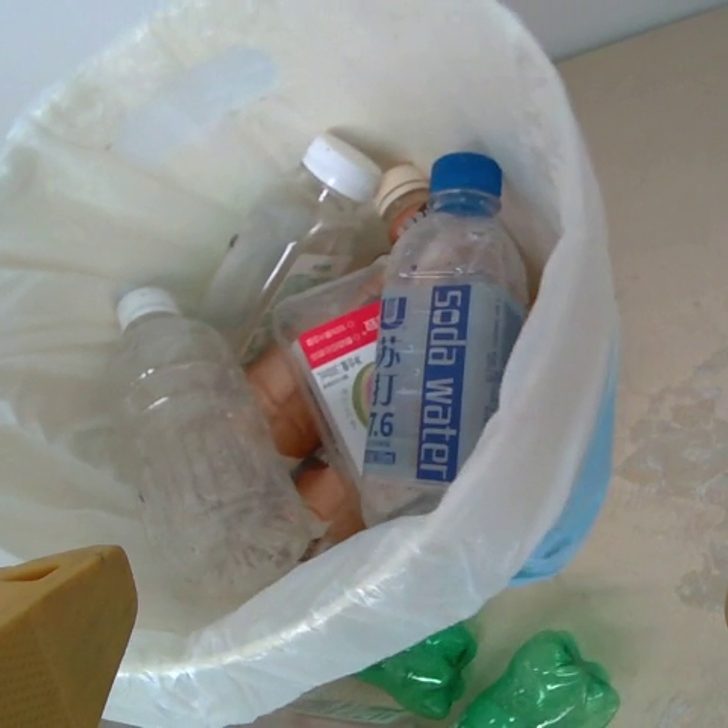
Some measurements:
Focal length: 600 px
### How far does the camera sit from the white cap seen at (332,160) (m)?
Somewhere near 0.298 m.

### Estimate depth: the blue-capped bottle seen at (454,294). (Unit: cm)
23.1 cm, roughly.

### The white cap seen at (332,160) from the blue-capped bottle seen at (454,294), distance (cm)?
About 11.6 cm.

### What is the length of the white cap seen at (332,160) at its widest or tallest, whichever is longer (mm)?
Roughly 39 mm.

